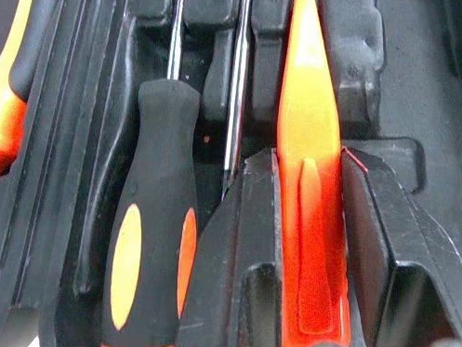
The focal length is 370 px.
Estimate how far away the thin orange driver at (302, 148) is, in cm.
9.2
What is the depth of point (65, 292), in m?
0.088
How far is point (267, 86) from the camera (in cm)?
10.8
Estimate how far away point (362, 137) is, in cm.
11.2
